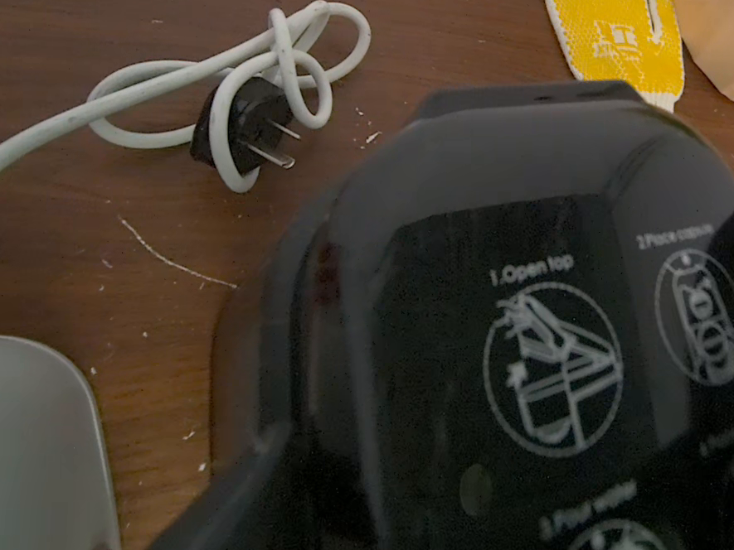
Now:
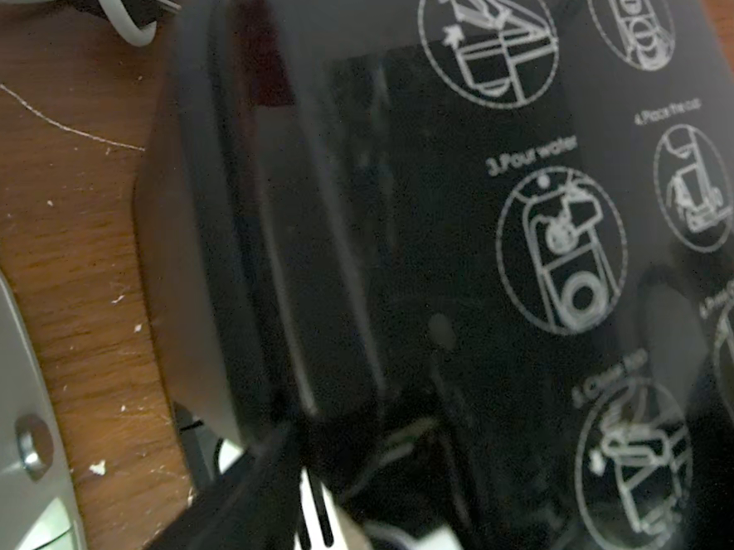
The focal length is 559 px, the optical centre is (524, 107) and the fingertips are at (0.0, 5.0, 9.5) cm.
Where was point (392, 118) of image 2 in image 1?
[450, 474]
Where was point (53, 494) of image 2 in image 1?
out of view
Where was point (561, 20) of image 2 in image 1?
[627, 341]
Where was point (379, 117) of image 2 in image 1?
[437, 474]
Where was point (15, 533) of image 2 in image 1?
out of view
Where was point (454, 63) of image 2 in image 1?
[515, 407]
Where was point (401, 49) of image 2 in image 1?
[463, 397]
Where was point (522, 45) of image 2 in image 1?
[585, 378]
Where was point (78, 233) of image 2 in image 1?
[164, 366]
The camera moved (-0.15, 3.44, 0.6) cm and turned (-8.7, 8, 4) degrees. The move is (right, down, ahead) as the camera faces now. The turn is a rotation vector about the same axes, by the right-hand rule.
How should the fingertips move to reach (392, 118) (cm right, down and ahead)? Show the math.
Same point in image 1: (450, 474)
Lens distortion: small, but non-square pixels can throw off triangulation
Estimated depth ≈ 7.9 cm
Right of the camera = (x - centre x) · depth / focal length = (392 - 524) · 7.9 / 559 = -1.9 cm
Down from the camera = (y - centre y) · depth / focal length = (118 - 107) · 7.9 / 559 = 0.2 cm
Offset = (right, down, depth) - fingertips = (-1.9, 0.2, 7.9) - (0.0, 5.0, 9.5) = (-1.9, -4.8, -1.6) cm
Would closing now pinch that exact spot? no
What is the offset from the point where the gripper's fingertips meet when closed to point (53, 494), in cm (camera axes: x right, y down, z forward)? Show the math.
Same point in image 1: out of view, so can't triangulate
Estimated depth ≈ 20.1 cm
Right of the camera ≈ -17.1 cm
Down from the camera ≈ 13.1 cm
Offset = (right, down, depth) - fingertips = (-17.1, 13.1, 20.1) - (0.0, 5.0, 9.5) = (-17.1, 8.1, 10.6) cm
Would closing now pinch that exact spot? no
